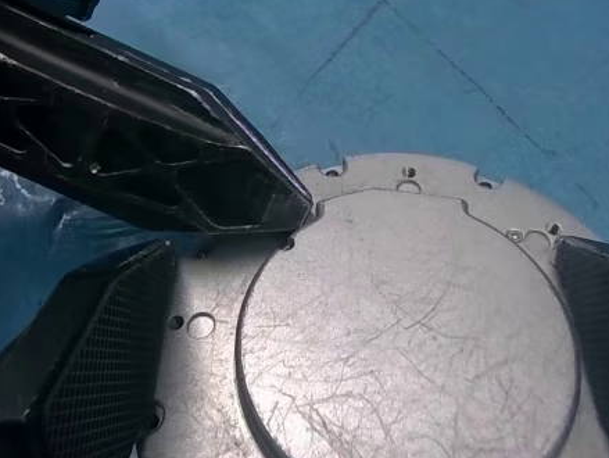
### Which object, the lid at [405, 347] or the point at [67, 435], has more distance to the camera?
Farther: the lid at [405, 347]

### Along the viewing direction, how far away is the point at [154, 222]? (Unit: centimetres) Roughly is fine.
It's 11 centimetres away.

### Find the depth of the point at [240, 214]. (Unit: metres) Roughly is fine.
About 0.11 metres.

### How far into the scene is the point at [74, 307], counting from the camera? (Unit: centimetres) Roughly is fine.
7 centimetres or so.

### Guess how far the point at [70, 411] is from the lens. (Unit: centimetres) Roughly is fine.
The camera is 6 centimetres from the point at [70, 411].

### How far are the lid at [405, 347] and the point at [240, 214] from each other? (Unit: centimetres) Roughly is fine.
They're about 4 centimetres apart.

